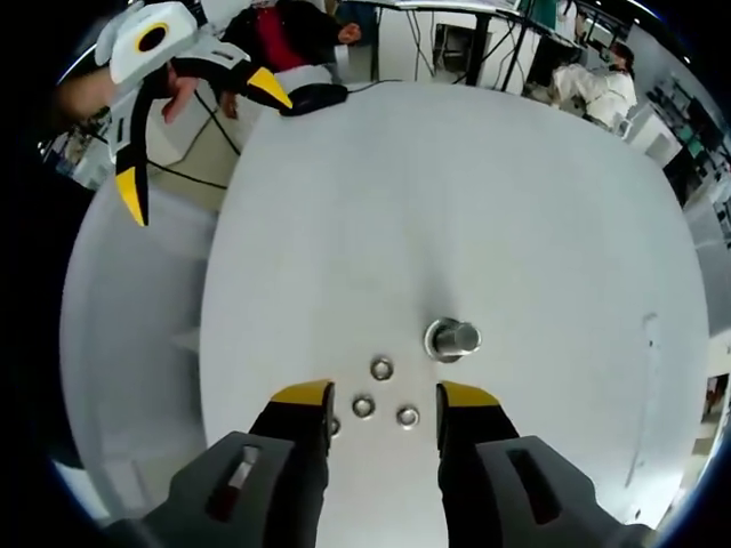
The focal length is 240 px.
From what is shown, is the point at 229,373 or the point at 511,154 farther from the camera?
the point at 511,154

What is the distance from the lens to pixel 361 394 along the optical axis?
0.594 ft

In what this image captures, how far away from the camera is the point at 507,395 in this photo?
0.561 ft

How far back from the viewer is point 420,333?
19.4 centimetres

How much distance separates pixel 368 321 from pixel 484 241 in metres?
0.134

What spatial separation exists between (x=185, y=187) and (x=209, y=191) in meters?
0.317

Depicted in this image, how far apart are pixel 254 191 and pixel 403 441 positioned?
0.998 feet

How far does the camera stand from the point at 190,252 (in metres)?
0.231

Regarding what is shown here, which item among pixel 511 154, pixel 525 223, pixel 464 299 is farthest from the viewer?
pixel 511 154

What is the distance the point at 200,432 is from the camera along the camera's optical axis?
18.1cm

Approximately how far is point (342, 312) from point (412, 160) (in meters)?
0.184

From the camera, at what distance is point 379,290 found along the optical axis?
0.207 metres

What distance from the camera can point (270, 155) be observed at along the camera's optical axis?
0.270 metres

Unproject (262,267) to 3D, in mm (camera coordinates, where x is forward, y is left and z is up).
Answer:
(220, 110, 11)

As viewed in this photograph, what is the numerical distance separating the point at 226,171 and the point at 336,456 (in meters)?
1.669

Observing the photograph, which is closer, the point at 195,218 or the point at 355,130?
the point at 195,218

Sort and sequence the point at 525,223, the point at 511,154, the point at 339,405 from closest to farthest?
the point at 339,405, the point at 525,223, the point at 511,154

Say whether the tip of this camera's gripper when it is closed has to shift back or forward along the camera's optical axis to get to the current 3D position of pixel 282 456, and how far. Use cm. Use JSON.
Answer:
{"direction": "back", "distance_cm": 7.2}

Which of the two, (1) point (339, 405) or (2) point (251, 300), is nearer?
(1) point (339, 405)

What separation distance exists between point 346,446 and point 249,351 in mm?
121

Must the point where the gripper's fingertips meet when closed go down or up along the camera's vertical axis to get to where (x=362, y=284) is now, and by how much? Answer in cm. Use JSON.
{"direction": "up", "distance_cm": 5.7}

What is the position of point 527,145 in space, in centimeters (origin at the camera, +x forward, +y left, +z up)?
(25.9, -22.0, 19.2)

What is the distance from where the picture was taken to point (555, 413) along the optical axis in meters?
0.159

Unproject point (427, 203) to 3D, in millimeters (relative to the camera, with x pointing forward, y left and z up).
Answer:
(231, -54, 76)

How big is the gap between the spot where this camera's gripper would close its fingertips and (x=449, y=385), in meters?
0.045

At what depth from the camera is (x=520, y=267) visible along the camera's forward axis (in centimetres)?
20.6

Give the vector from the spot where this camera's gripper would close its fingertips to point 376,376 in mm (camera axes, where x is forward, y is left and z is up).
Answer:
(59, 2, -16)
